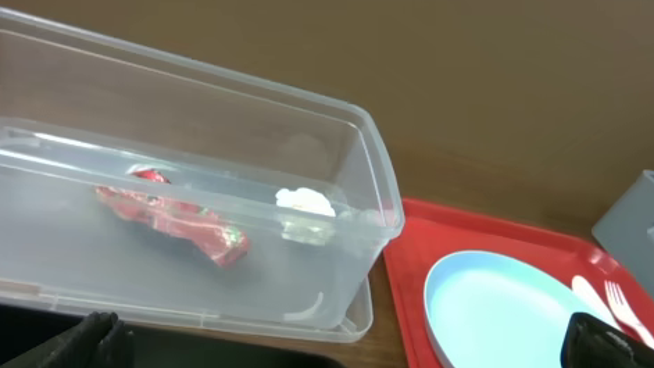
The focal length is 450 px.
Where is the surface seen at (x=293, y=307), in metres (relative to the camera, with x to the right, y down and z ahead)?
(-0.021, 0.079, 0.292)

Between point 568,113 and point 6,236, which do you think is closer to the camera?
point 6,236

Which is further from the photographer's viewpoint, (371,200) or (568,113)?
(568,113)

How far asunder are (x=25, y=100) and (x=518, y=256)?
0.48 meters

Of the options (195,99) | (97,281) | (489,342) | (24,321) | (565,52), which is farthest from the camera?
(565,52)

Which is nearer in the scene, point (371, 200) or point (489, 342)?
point (371, 200)

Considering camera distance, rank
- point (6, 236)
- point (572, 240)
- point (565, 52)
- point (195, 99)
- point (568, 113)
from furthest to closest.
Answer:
1. point (568, 113)
2. point (565, 52)
3. point (572, 240)
4. point (195, 99)
5. point (6, 236)

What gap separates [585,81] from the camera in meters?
0.60

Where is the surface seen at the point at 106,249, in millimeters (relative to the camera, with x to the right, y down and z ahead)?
(-120, 36, 251)

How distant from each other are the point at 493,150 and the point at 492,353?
0.38 metres

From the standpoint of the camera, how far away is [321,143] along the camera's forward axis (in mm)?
411

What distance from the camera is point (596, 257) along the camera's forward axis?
49.8cm

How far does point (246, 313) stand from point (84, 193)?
123 millimetres

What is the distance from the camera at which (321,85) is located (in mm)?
589

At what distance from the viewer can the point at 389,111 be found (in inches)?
24.12

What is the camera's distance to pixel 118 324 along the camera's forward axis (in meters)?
0.10

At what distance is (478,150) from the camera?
0.65m

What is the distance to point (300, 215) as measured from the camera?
24.1cm

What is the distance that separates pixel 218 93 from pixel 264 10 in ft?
0.67

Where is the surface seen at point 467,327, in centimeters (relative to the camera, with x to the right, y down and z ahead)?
(11.1, 11.3, 35.2)

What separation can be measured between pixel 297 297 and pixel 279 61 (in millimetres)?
365

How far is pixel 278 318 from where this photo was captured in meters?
0.30

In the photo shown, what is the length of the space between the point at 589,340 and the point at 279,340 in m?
0.24
